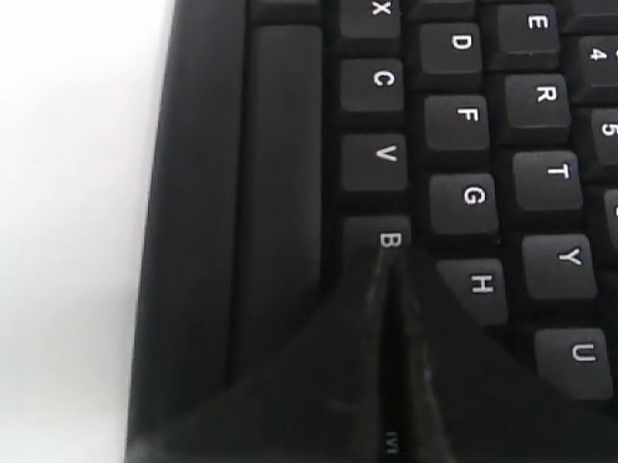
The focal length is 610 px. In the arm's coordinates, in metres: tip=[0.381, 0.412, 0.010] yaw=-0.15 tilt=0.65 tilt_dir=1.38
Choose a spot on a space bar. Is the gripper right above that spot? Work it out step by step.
Space bar: pixel (282, 193)
Going straight down, the gripper lands at: (390, 326)
Error right in the image ~ -0.023 m
Error up in the image ~ 0.027 m
Image right, in the arm's axes = (cos(yaw), sin(yaw)) = (cos(-0.15), sin(-0.15)) = (0.989, -0.149)
Image up, in the arm's axes = (-sin(yaw), cos(yaw)) = (0.149, 0.989)
Move = error right * image right + error up * image up = -0.023 * (0.989, -0.149) + 0.027 * (0.149, 0.989) = (-0.019, 0.030) m
New position = tip + move = (0.381, 0.412) + (-0.019, 0.030) = (0.362, 0.442) m
Distance to move = sqrt((-0.019)**2 + 0.030**2) = 0.036 m
Lined up (within 0.02 m)? 0.036 >= 0.02, so no
